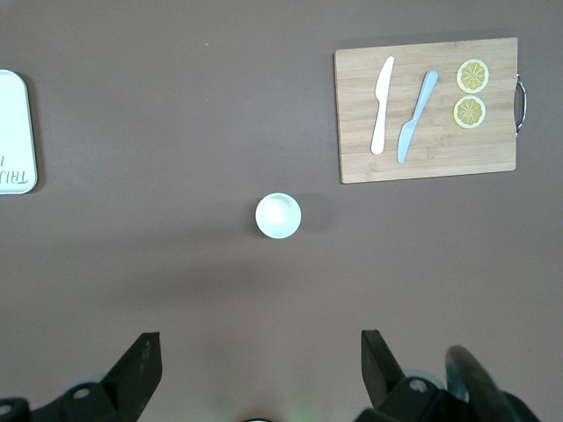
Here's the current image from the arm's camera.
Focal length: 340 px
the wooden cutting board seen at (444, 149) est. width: 328 millimeters
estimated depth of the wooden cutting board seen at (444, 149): 633 millimeters
